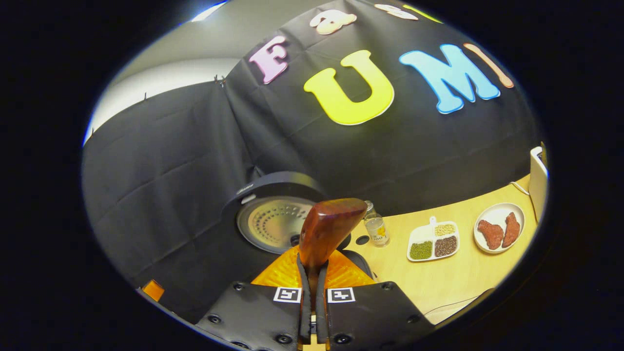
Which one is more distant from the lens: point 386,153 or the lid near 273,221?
Point 386,153
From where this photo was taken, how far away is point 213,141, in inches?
32.1 inches
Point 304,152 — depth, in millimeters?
690 millimeters
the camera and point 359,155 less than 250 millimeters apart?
No
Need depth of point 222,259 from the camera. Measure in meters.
0.703 meters
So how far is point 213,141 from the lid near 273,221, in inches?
33.8 inches
